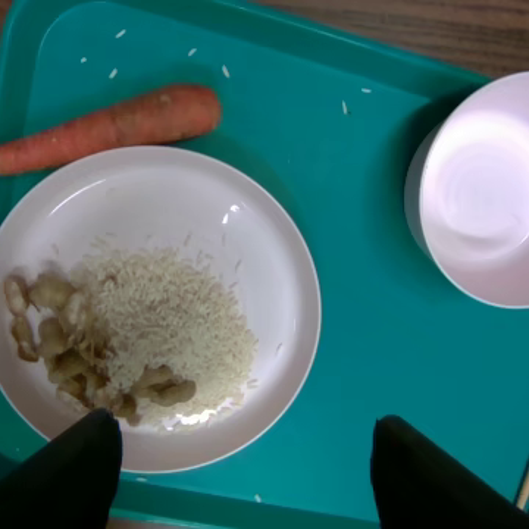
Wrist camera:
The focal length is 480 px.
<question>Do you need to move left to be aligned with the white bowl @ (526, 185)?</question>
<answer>No</answer>
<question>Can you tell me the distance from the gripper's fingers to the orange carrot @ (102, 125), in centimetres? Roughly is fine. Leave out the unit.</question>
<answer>19</answer>
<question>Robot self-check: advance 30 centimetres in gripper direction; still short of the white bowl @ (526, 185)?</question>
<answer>No</answer>
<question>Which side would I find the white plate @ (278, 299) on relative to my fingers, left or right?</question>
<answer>right</answer>
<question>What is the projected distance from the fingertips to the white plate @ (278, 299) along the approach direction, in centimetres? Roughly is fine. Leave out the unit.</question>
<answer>17</answer>
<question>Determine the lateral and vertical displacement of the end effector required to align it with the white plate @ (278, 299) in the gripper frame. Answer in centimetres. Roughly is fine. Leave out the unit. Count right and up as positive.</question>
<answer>[2, -7]</answer>
